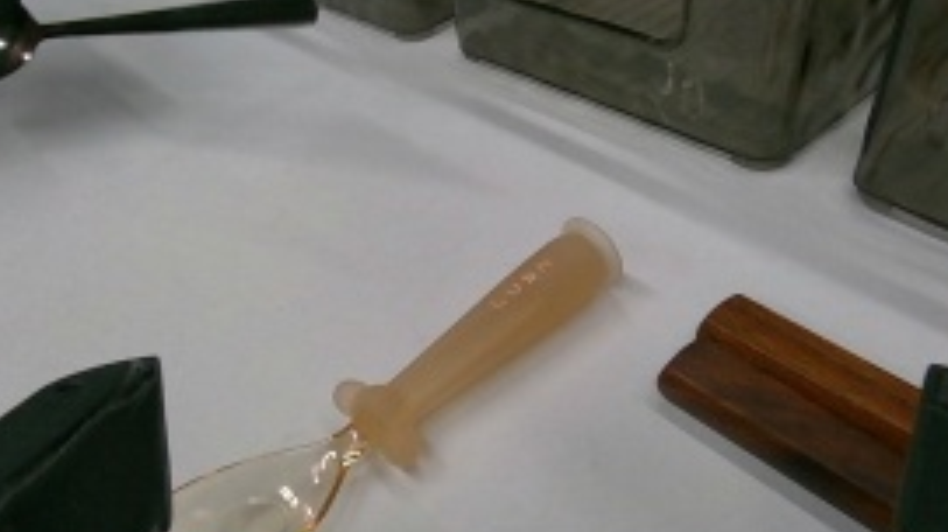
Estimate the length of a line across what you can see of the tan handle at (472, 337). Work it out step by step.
Physical size ≈ 8.1 cm
Edge pixels: (362, 437), (594, 228)
Size in pixels = √((594 − 362)² + (437 − 228)²) = 312 px
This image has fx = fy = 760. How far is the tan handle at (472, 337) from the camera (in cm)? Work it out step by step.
Depth = focal length × physical size ÷ size in pixels = 760 × 8.1 ÷ 312 = 19.7 cm
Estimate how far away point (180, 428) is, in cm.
19.3
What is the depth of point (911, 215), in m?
0.203
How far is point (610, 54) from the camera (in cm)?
24.9
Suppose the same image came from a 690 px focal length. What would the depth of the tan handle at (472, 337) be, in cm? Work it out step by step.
Depth = focal length × physical size ÷ size in pixels = 690 × 8.1 ÷ 312 = 17.9 cm
